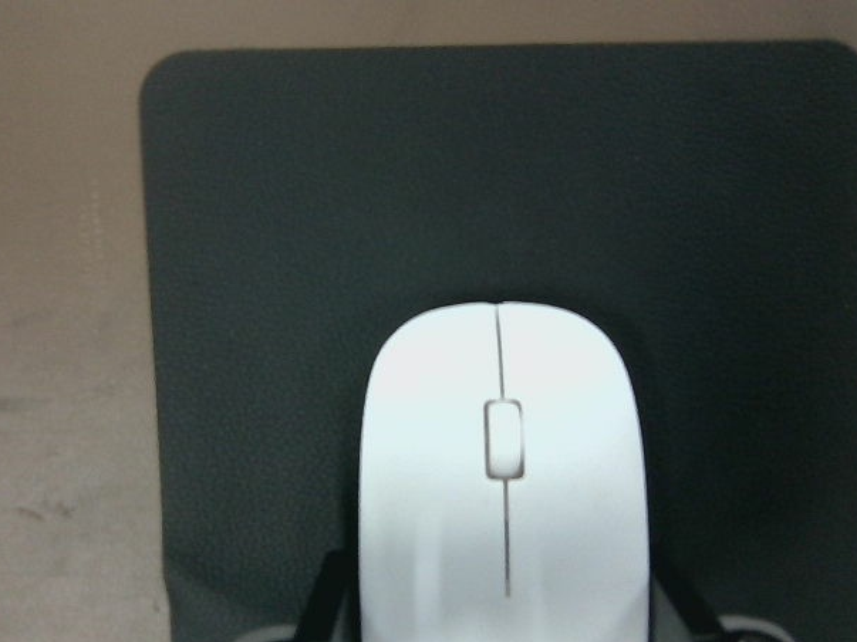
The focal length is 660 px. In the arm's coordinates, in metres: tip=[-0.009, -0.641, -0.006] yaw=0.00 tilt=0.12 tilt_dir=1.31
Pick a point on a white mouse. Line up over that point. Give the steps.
White mouse: at (502, 499)
Where the gripper would land: (493, 578)
Offset right in the image: about 0.000 m
Offset up in the image: about 0.027 m
Image right, in the arm's axes = (cos(yaw), sin(yaw)) = (cos(0.00), sin(0.00)) = (1.000, 0.000)
Image up, in the arm's axes = (-sin(yaw), cos(yaw)) = (0.000, 1.000)
Move = offset right * image right + offset up * image up = 0.000 * (1.000, 0.000) + 0.027 * (0.000, 1.000) = (0.000, 0.027) m
Goal = tip + move = (-0.009, -0.641) + (0.000, 0.027) = (-0.009, -0.614) m
Length of the move = sqrt(0.000^2 + 0.027^2) = 0.027 m
Lined up before the move (within 0.02 m)? 0.027 >= 0.02, so no
